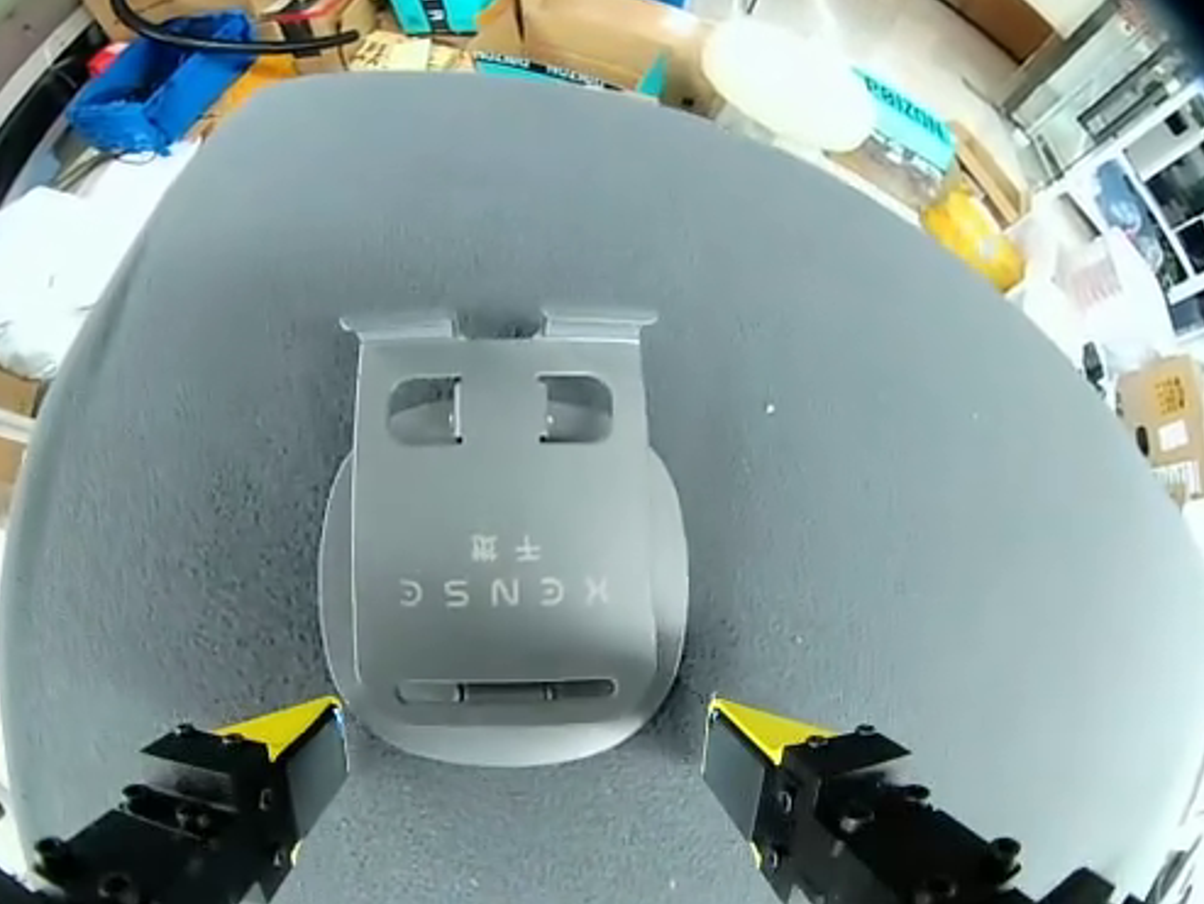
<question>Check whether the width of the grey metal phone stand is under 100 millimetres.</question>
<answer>Yes</answer>
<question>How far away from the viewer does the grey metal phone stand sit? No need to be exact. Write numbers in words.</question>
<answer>Ninety-six millimetres</answer>
